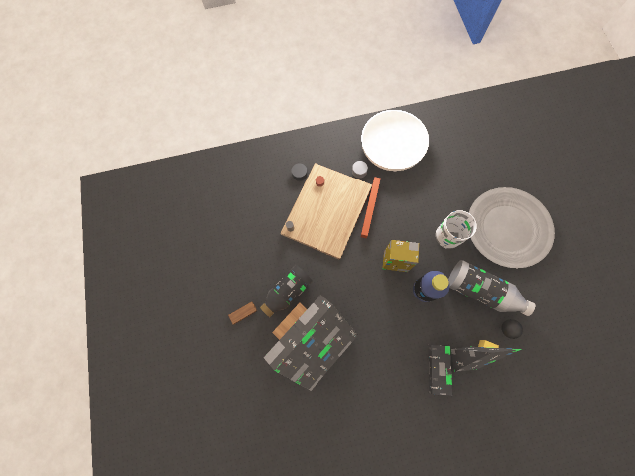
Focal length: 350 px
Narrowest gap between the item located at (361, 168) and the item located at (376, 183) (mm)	24 mm
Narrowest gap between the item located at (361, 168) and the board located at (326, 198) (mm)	9 mm
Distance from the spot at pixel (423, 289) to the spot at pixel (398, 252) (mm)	90 mm
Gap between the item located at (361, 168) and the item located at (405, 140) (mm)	11 mm
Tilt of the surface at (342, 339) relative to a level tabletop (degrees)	63°
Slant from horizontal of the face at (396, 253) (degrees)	2°
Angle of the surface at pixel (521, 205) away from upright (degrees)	72°
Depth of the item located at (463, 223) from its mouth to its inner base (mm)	79 mm
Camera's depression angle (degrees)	74°
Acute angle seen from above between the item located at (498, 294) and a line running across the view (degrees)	28°
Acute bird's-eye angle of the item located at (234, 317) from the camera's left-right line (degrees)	30°
